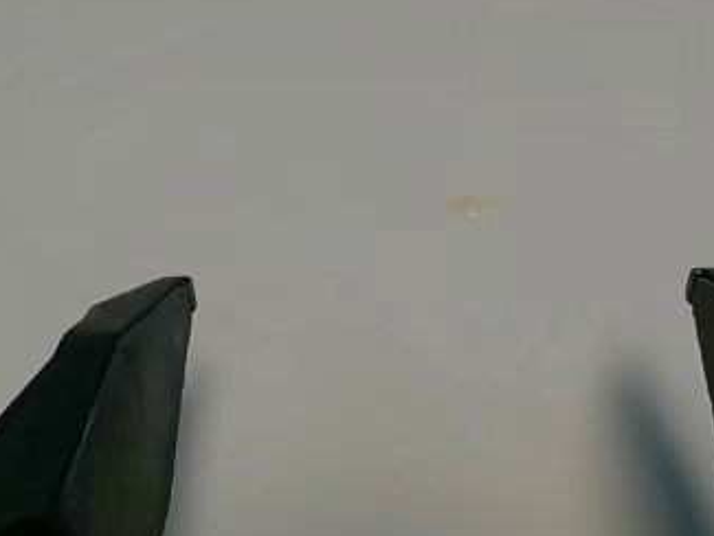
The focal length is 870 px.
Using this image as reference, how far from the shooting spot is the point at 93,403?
0.09 metres

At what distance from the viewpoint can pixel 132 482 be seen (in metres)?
0.10

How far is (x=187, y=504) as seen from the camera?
0.15 m

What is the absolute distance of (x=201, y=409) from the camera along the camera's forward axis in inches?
6.45

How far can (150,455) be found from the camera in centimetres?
10.2

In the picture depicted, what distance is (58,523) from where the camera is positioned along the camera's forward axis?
7.5cm
